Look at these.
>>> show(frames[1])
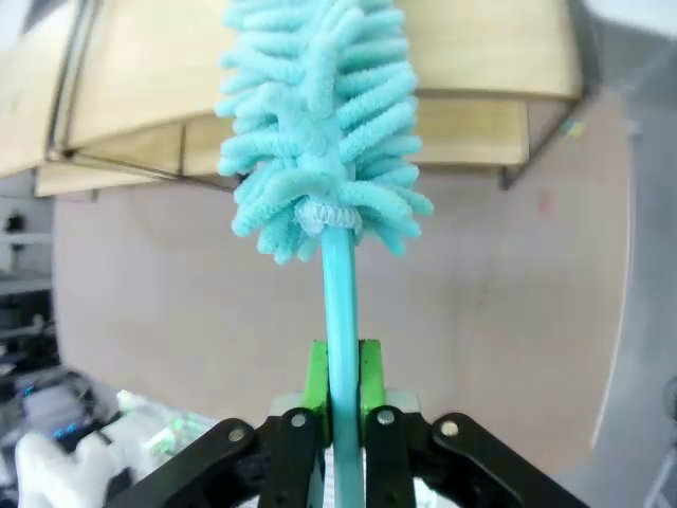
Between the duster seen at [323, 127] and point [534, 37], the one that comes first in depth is the duster seen at [323, 127].
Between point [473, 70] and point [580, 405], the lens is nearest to point [473, 70].
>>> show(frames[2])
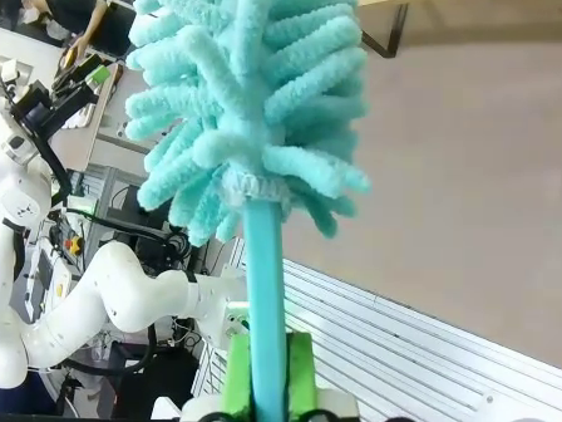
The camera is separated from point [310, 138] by 124 mm.
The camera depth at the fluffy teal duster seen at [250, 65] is 112 mm.
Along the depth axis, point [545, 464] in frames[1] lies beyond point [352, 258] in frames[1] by 365 mm.
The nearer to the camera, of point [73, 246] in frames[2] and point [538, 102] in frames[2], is point [538, 102] in frames[2].
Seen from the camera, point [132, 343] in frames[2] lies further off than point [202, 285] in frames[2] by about 1333 mm.
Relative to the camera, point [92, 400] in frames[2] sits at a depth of 2367 mm.
